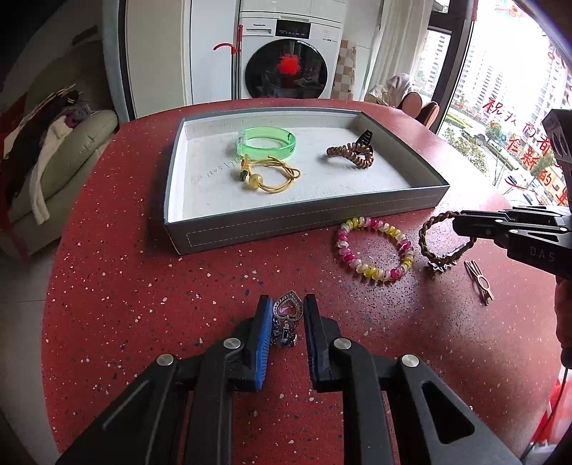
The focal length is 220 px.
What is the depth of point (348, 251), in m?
0.165
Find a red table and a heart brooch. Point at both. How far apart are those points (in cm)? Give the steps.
Red table: at (143, 286), depth ≈ 13.8 cm
Heart brooch: at (286, 318), depth ≈ 11.4 cm
Difference across the image ≈ 10.8 cm
Depth difference = 13.8 - 11.4 = 2.4 cm
Straight-line distance = sqrt(difference across the image^2 + depth difference^2) = sqrt(10.8^2 + 2.4^2) = 11.1 cm
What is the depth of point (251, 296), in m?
0.144
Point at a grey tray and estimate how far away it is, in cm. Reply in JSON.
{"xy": [304, 221], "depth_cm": 17.1}
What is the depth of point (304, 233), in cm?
18.2
